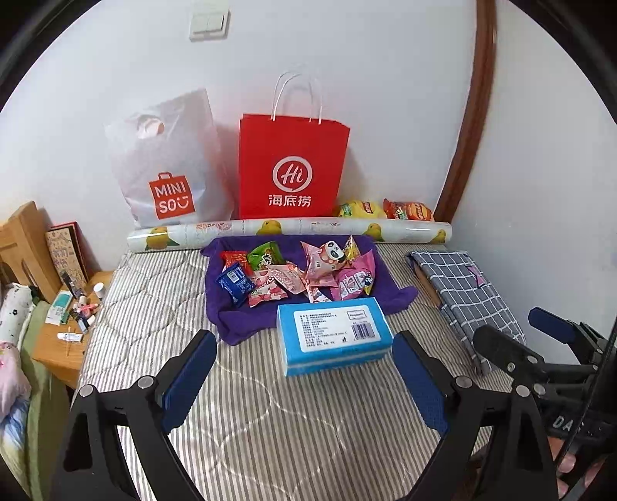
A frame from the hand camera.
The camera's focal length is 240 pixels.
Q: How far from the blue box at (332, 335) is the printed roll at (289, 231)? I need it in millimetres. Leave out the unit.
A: 273
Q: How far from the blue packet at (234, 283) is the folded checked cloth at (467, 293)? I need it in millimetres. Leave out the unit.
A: 506
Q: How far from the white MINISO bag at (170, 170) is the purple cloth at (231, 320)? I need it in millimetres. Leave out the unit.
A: 311
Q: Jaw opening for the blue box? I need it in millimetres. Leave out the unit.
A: 98
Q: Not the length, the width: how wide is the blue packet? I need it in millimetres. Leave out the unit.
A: 59
